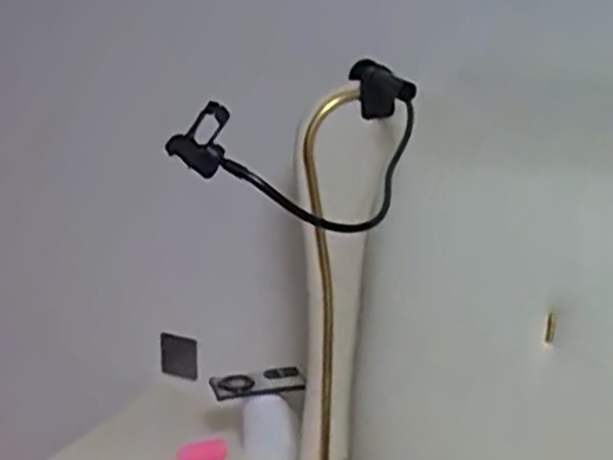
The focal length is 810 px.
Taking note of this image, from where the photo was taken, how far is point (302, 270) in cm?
125.0

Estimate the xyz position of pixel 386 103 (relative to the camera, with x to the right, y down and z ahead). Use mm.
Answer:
(109, -173, 1106)

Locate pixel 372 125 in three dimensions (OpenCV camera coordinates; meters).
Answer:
(0.094, -0.148, 1.149)

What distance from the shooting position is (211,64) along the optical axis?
2.394 ft

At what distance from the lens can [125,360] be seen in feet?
5.26

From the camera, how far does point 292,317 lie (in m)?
1.33

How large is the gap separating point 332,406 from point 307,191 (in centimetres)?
38.1

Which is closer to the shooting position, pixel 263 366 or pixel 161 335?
pixel 263 366

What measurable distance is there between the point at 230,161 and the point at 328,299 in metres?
0.47

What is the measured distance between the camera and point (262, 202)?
1.28m

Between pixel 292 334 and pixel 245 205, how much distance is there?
228 millimetres

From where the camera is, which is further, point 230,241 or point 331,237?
point 230,241

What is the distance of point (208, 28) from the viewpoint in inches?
28.09

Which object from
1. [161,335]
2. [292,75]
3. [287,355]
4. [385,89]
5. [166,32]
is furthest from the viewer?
[161,335]

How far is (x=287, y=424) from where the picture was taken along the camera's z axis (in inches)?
54.56

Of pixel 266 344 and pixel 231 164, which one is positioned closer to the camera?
pixel 231 164

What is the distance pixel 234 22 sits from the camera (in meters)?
0.66

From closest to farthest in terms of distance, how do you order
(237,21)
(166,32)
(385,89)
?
(237,21), (166,32), (385,89)

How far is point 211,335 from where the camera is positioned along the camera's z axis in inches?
59.89

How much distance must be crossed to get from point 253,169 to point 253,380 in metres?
0.72

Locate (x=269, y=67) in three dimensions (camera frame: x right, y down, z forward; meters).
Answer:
(-0.029, -0.125, 0.622)

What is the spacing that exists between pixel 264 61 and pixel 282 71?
1.24 inches

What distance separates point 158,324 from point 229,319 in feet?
0.62
